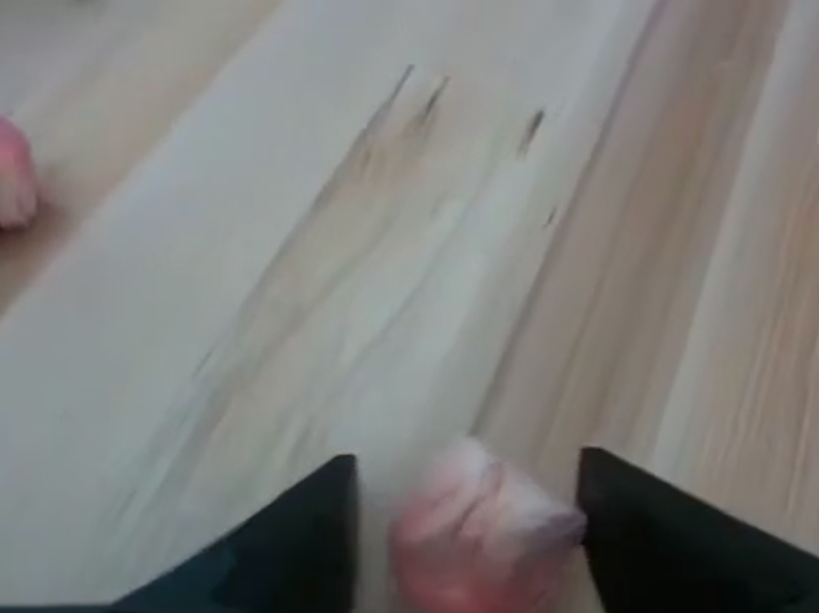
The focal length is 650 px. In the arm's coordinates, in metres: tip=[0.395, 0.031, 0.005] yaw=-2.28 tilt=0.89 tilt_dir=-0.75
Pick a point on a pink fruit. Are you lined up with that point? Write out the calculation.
Pink fruit: pixel (471, 539)
Where the gripper would land, going straight down: (465, 480)
Gap right in the image ≈ -0.001 m
Gap up in the image ≈ -0.014 m
Image right, in the arm's axes = (cos(yaw), sin(yaw)) = (cos(-2.28), sin(-2.28)) = (-0.651, -0.759)
Image up, in the arm's axes = (-sin(yaw), cos(yaw)) = (0.759, -0.651)
Move = gap right × image right + gap up × image up = -0.001 × (-0.651, -0.759) + (-0.014) × (0.759, -0.651) = (-0.010, 0.010) m
Goal = tip + move = (0.395, 0.031) + (-0.010, 0.010) = (0.385, 0.041) m
Length of the move = √((-0.010)² + 0.010²) = 0.014 m
Lined up (within 0.02 m)? 0.014 < 0.02, so yes
